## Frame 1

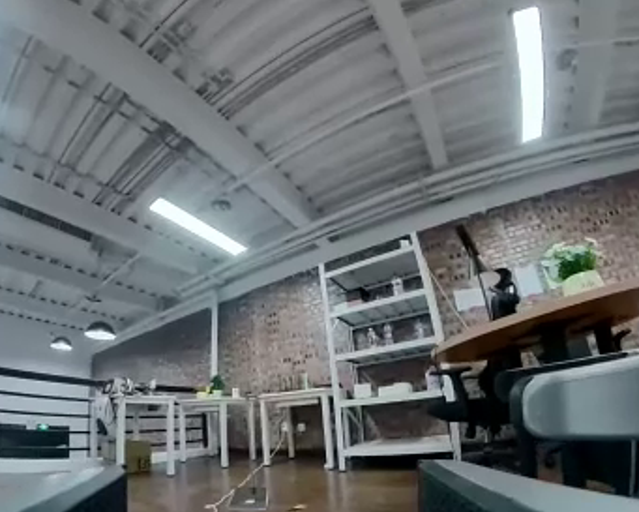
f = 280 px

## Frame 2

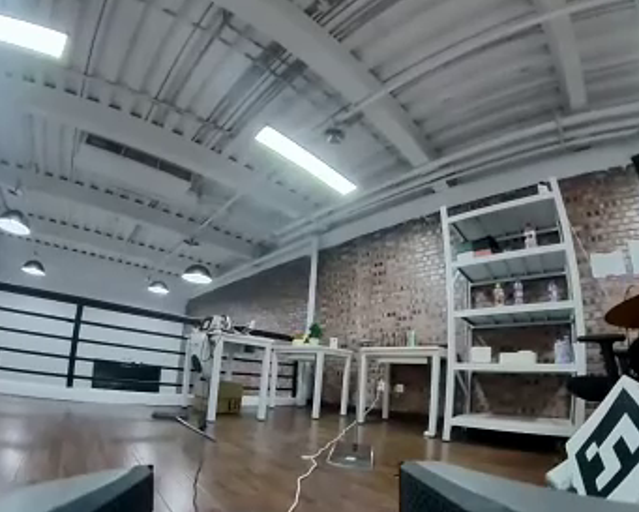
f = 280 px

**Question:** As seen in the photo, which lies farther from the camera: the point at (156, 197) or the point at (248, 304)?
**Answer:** The point at (248, 304) is further away.

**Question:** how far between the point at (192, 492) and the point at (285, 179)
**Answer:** About 372 cm apart.

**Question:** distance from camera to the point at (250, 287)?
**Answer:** The camera is 560 cm from the point at (250, 287).

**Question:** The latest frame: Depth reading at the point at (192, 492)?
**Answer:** Roughly 69 cm.

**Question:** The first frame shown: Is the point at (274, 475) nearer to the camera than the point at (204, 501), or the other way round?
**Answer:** The nearer one is the point at (204, 501).

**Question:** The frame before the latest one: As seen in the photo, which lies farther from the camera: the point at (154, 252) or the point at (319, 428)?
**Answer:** The point at (154, 252) sits farther back.

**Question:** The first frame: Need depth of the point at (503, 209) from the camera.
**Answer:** 295 cm from the camera.

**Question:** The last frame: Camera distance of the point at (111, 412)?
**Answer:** About 164 cm.

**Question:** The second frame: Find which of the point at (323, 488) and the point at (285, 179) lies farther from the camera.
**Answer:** The point at (285, 179) lies farther out.

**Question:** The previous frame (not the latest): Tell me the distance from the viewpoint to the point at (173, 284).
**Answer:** Depth: 434 cm.

